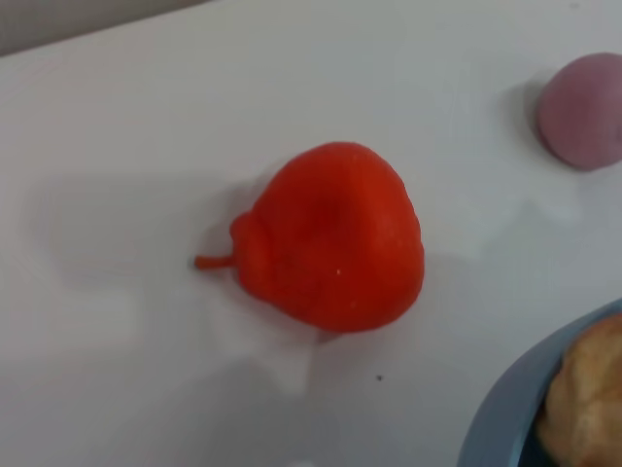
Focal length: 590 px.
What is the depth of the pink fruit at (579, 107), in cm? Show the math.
Physical size ≈ 6.2 cm
Endpoints: (579, 58), (579, 167)
Size in the image = 167 - 58 = 109 px
Depth = focal length · physical size / size in the image = 590 · 6.2 / 109 = 33.6 cm
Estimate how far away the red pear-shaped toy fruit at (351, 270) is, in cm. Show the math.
Physical size ≈ 8.0 cm
Endpoints: (266, 189), (399, 316)
Size in the image = √((399 - 266)² + (316 - 189)²) = 184 px
Depth = focal length · physical size / size in the image = 590 · 8.0 / 184 = 25.7 cm
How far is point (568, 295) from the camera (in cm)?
32.3
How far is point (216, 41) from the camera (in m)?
0.33
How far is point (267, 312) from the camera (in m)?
0.28
